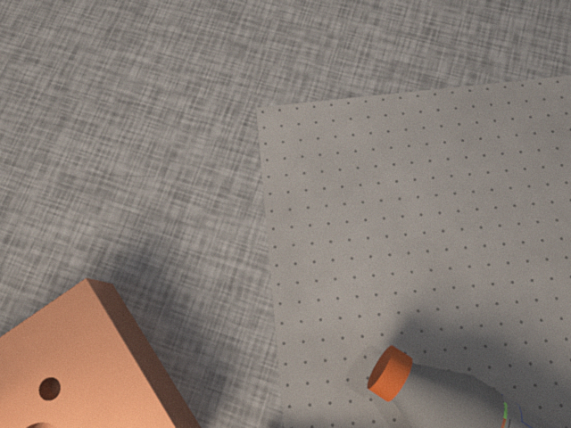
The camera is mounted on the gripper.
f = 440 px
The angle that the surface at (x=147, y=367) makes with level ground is 90 degrees.
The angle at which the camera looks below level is 76 degrees.
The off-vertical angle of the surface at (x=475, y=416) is 78 degrees.
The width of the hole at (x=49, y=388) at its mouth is 0.013 meters.
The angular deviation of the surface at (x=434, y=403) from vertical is 68 degrees.
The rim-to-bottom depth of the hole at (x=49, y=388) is 0.013 meters.
